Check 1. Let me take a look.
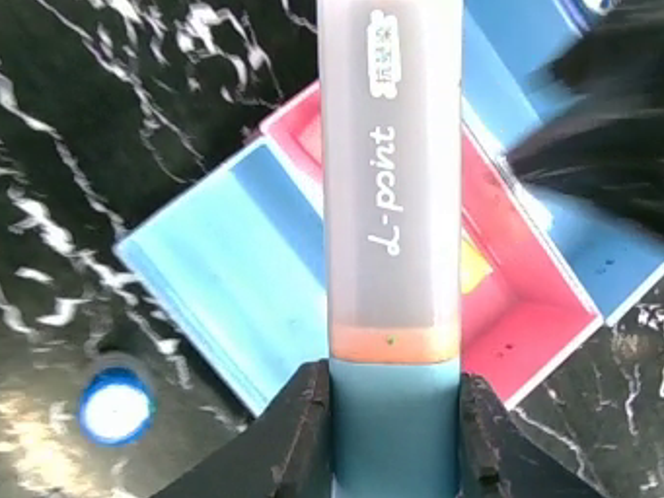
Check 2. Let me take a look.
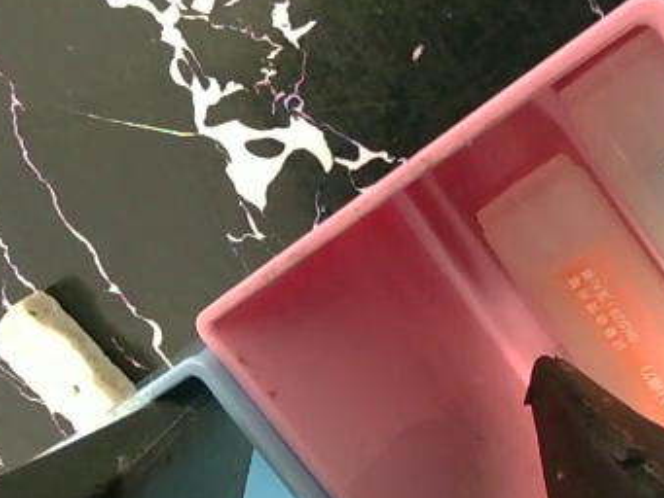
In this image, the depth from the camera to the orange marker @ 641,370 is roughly 0.14 m.
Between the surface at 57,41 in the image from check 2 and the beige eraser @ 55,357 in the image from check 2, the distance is 0.08 m.
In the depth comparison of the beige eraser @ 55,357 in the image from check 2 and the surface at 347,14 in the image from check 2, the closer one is the surface at 347,14 in the image from check 2.
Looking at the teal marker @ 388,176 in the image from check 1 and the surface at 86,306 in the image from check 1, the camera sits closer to the teal marker @ 388,176 in the image from check 1.
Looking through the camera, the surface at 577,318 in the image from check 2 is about 0.14 m away.
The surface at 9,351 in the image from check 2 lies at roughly 0.22 m from the camera.
